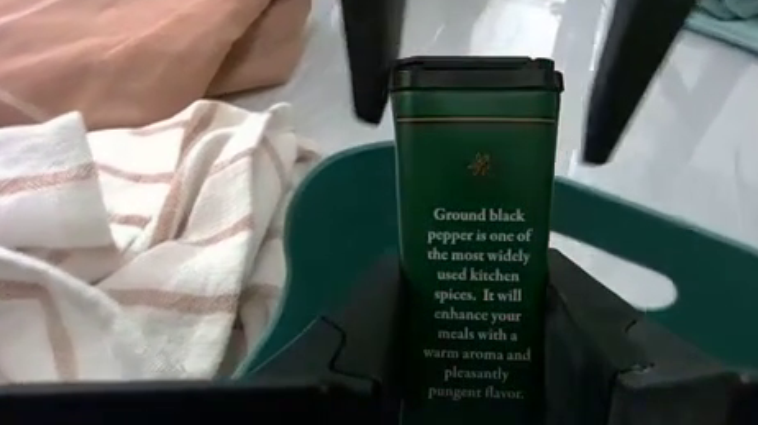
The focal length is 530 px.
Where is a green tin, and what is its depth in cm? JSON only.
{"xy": [473, 102], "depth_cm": 8.8}
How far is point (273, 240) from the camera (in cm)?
22.1
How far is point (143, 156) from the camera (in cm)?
25.8
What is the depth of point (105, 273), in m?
0.19
